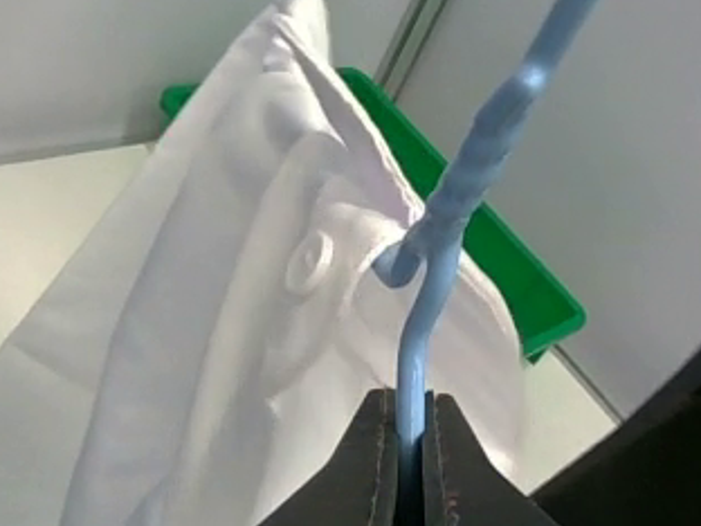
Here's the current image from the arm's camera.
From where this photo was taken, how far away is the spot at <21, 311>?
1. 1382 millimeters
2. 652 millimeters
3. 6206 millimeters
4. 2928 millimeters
2
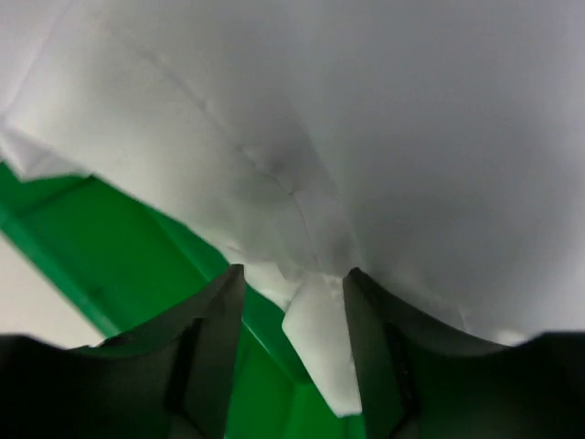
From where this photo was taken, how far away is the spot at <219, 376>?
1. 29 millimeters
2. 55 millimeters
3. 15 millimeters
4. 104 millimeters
4
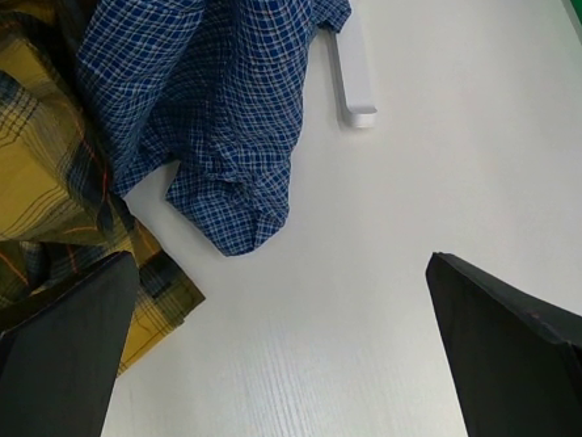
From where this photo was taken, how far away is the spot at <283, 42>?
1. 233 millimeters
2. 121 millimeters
1
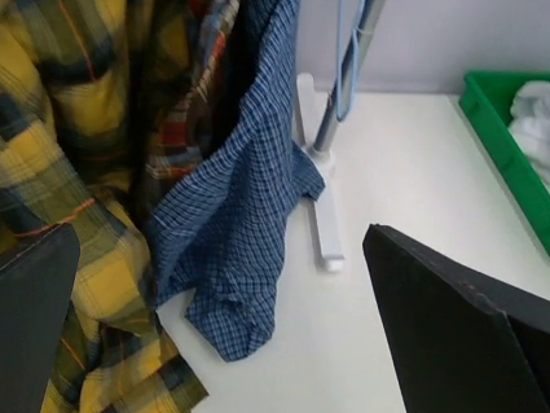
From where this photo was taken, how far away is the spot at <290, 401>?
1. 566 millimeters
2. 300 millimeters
1
